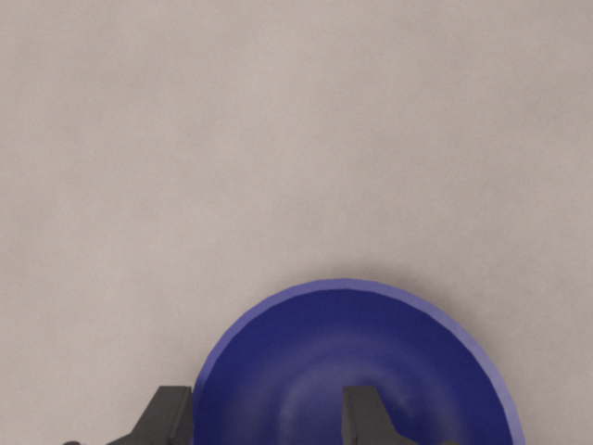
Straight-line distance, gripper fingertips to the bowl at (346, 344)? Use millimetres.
34

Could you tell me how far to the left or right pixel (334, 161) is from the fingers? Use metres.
0.022 to the right

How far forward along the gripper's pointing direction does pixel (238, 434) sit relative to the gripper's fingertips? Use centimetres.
1.4

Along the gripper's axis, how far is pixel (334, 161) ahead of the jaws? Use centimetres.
5.1

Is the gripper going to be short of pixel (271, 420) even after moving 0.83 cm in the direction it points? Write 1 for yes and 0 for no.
1

